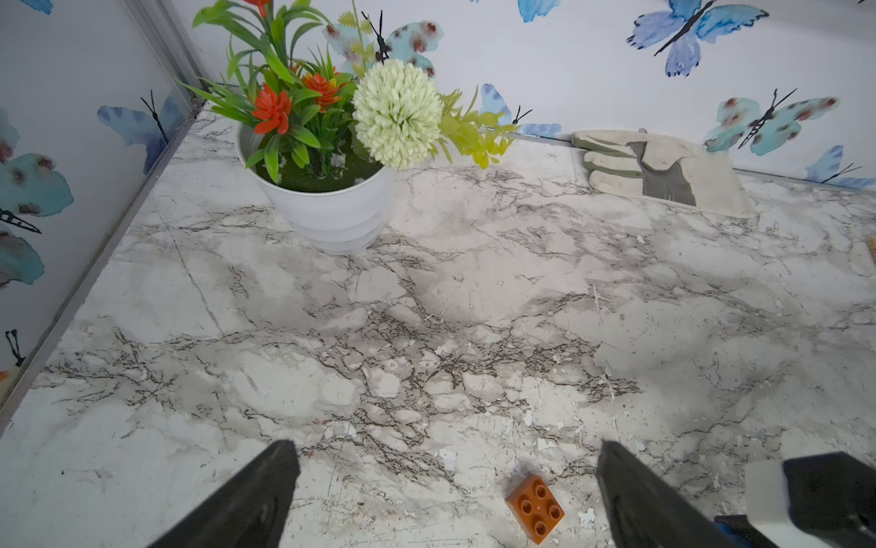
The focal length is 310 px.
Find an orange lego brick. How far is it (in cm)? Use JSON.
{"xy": [534, 505], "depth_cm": 24.3}
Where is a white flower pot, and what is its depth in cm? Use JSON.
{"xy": [339, 219], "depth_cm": 25.8}
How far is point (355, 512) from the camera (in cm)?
24.4
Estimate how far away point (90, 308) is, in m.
0.28
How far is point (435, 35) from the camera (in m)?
0.38
